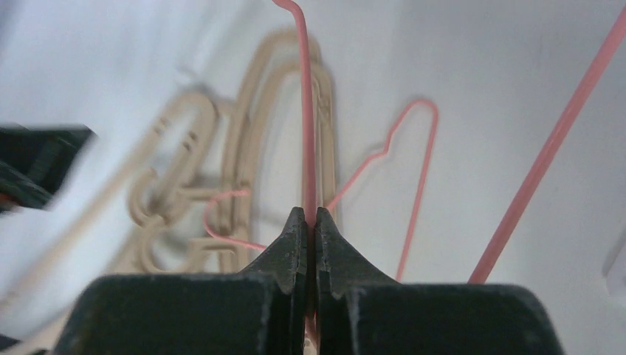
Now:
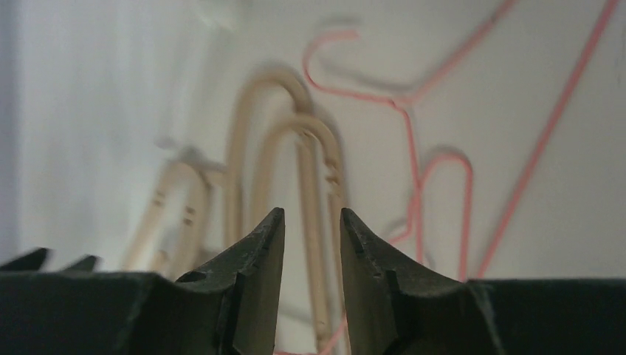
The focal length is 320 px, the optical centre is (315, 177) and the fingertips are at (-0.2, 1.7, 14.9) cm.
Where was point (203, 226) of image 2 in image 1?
[204, 151]
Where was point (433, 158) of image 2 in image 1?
[409, 104]
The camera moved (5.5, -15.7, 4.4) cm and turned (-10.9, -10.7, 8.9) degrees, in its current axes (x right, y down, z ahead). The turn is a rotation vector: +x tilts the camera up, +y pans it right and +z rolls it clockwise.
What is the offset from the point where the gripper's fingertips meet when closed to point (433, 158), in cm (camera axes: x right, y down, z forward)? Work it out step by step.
Same point in image 1: (409, 104)
Lens distortion: small
Without the rotation = (409, 104) rotated by (10.9, 10.7, -8.9) degrees = (468, 6)
Shift in y = 6 - 158 = -152 px
Pixels from centre = 6 - 177 = -171 px
Depth = (focal length × move down - pixels from centre × move ahead) / shift = (320 × (-15.7) - (-171) × 4.4) / (-152) = (-5024 - (-752.4)) / (-152) = -4271.6 / (-152) = 28.1 cm
Right of the camera = (x - centre x) × depth / focal length = (433 - 315) × 28.1 / 320 = 10.4 cm
Down from the camera = (y - centre y) × depth / focal length = (158 - 177) × 28.1 / 320 = -1.7 cm
From the fingertips = (right, down, depth) - fingertips = (10.4, -1.7, 28.1) - (-0.2, 1.7, 14.9) = (10.6, -3.4, 13.2) cm
Between the fingers? no
